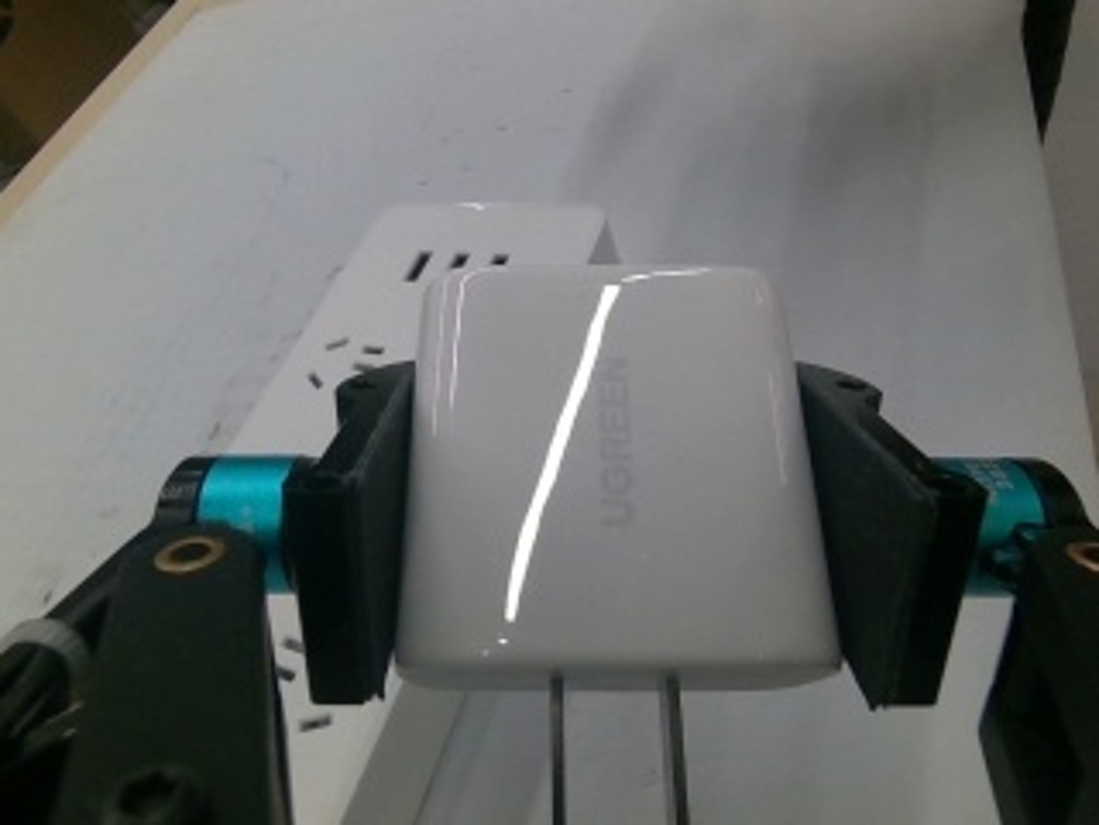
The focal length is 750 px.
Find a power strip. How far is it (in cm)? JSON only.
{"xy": [362, 747], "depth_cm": 15.3}
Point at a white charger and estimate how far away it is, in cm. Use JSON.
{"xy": [616, 558], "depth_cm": 7.1}
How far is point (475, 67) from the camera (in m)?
0.36
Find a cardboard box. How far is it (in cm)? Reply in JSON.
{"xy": [8, 60], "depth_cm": 204.7}
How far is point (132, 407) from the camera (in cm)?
29.1
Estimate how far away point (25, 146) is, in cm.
218.3
